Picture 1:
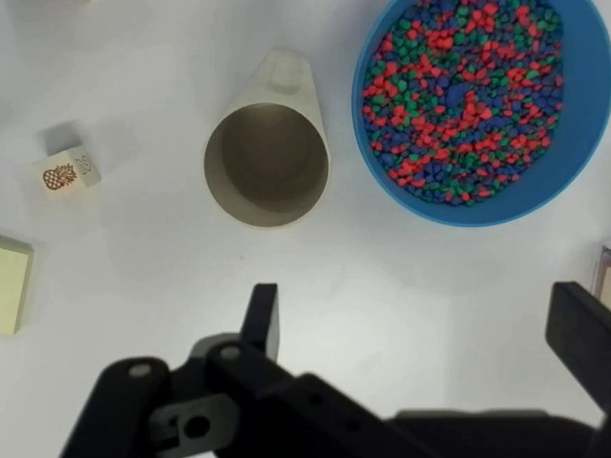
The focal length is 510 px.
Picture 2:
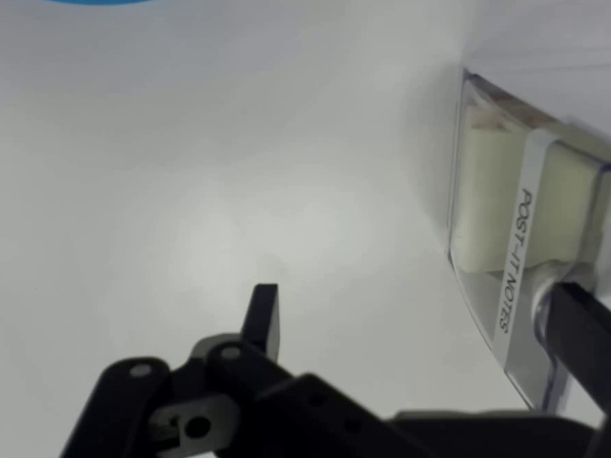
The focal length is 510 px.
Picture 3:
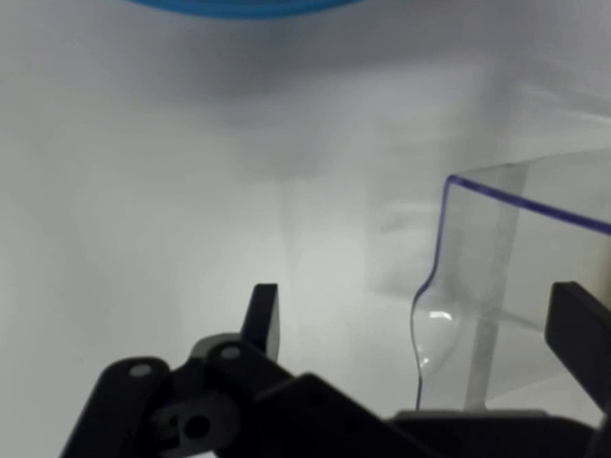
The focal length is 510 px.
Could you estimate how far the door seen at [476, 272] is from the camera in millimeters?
214
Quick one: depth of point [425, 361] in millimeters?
237
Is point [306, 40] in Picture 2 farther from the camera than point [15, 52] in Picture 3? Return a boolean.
True
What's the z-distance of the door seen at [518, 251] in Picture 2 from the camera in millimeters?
185
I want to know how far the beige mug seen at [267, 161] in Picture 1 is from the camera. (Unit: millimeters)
401
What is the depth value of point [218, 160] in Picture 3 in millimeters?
197
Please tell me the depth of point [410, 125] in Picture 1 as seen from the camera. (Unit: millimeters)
351
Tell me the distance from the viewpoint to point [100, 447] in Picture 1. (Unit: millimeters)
87
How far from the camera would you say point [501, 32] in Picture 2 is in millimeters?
241
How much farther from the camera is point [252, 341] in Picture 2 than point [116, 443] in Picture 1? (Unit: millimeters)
37
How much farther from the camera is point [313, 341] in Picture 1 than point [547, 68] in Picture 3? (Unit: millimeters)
280
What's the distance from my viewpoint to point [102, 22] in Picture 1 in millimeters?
369
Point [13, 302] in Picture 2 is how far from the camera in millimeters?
303
